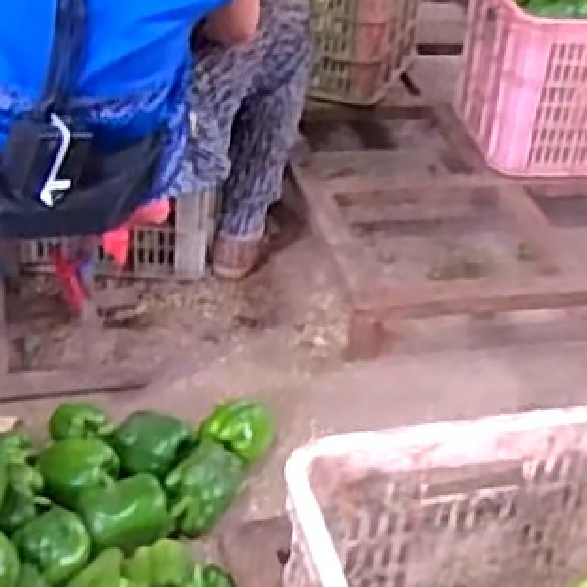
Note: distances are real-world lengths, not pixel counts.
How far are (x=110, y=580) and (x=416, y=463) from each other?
41.8 centimetres

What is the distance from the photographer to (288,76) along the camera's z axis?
1.596 meters

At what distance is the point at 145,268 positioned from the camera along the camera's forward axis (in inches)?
70.17

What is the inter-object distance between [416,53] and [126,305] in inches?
35.15

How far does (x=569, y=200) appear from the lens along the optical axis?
186.4cm

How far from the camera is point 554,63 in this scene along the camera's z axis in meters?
1.709

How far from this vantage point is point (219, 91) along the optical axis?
1439 millimetres

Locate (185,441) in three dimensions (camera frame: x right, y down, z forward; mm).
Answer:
(-136, 186, 1346)

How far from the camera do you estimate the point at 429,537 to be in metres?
0.909

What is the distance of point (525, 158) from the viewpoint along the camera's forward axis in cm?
179.0

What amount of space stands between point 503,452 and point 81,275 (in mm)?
825

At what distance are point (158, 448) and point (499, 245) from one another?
0.788 metres

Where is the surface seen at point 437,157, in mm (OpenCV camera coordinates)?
(292, -277, 2176)

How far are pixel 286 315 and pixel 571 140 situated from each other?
558 millimetres

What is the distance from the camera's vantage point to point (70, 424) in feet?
4.491

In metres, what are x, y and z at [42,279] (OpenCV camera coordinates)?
(-0.411, -0.023, 1.756)

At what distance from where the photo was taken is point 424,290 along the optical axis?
1593mm

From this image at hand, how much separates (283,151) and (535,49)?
0.436 metres
